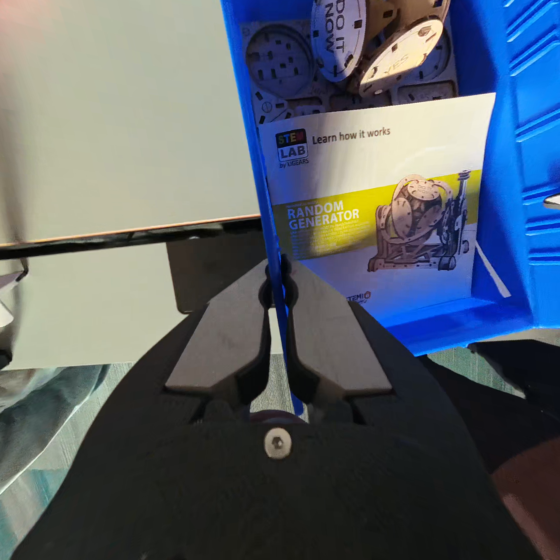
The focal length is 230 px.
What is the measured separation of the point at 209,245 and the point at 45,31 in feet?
0.965

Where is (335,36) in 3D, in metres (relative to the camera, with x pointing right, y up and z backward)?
(0.036, 0.155, -0.150)

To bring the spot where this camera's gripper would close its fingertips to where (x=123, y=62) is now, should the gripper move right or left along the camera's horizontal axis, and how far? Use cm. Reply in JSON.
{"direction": "left", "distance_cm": 17.5}

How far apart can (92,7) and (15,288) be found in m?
0.355

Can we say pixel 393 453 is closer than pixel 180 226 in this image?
Yes

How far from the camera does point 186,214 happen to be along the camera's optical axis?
289 mm

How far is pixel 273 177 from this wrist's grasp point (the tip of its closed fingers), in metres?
0.060

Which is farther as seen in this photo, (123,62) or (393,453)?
(123,62)

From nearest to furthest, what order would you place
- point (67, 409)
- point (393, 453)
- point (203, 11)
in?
point (393, 453) → point (203, 11) → point (67, 409)

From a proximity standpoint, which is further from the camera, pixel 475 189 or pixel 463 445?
pixel 475 189

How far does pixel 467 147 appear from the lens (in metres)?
0.186

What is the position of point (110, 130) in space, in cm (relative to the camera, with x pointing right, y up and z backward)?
(-20.0, 17.6, -27.8)

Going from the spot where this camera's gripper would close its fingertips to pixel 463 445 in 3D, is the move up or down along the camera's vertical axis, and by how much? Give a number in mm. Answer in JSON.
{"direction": "down", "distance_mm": 52}

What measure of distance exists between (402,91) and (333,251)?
14.2cm

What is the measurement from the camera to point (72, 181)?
293 millimetres

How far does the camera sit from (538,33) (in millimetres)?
153

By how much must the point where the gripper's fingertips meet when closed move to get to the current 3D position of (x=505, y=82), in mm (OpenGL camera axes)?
(166, 131, -21)

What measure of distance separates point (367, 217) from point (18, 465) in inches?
40.85

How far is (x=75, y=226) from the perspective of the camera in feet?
0.994

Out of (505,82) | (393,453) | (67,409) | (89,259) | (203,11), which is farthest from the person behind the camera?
(67,409)

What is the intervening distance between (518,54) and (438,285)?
0.171m

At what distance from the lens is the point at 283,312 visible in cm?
12.9

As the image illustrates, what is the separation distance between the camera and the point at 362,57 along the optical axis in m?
0.155

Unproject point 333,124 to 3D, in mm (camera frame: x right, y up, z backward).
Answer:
(37, 108, -162)

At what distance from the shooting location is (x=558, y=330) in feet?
3.250

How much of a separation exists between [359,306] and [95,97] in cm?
37.6

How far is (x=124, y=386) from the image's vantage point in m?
0.064
